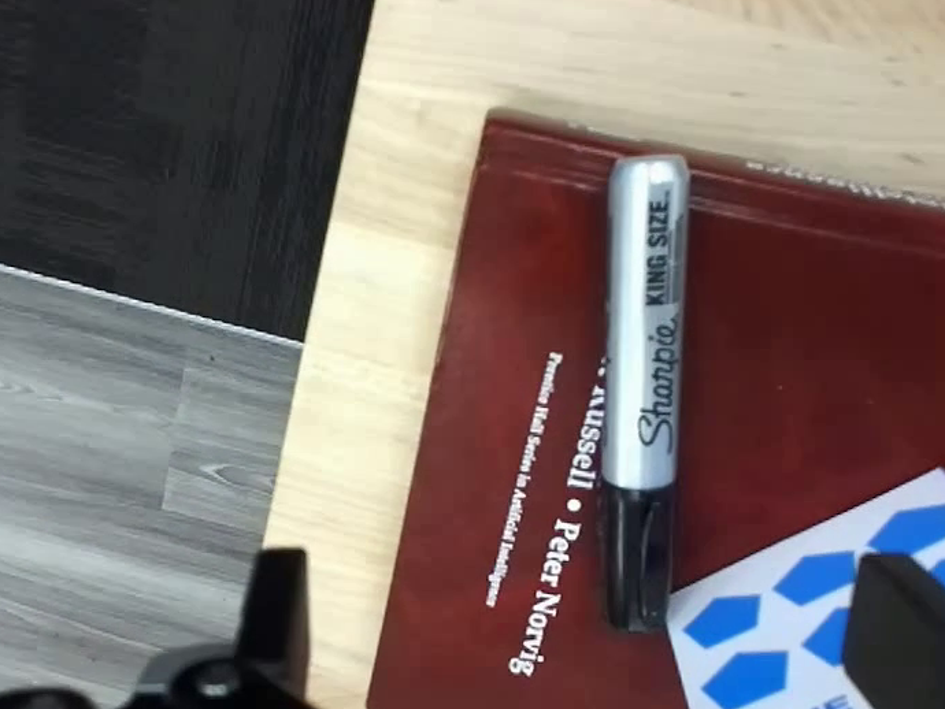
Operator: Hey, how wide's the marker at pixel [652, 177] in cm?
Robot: 2.0cm.
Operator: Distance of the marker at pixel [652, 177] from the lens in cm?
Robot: 25.6cm.
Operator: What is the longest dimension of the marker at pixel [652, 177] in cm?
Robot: 13.7cm.
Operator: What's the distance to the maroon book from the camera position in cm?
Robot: 28.2cm.
